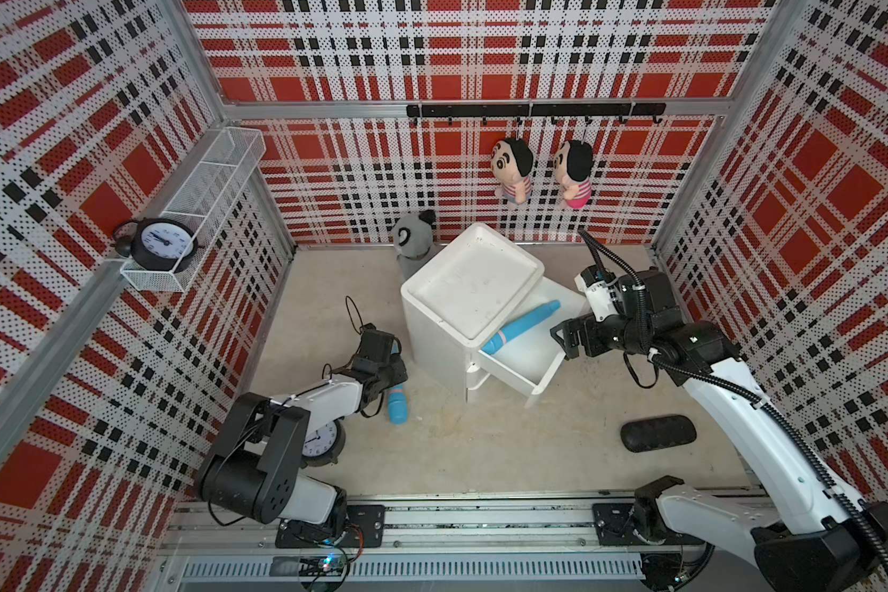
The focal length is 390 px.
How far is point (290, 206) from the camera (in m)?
1.155
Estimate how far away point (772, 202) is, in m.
0.834
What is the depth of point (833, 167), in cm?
69.6
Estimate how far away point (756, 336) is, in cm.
87.8
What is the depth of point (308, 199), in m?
1.143
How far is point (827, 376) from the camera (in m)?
0.711
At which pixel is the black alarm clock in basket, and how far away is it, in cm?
(157, 244), 64.7 cm
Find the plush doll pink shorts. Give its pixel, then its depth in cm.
(574, 159), 95.4 cm
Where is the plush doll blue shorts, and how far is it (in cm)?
(511, 157), 93.1 cm
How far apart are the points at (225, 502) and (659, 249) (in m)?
1.274
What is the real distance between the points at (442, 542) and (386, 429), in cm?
24.9
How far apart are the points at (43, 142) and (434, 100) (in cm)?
67.9
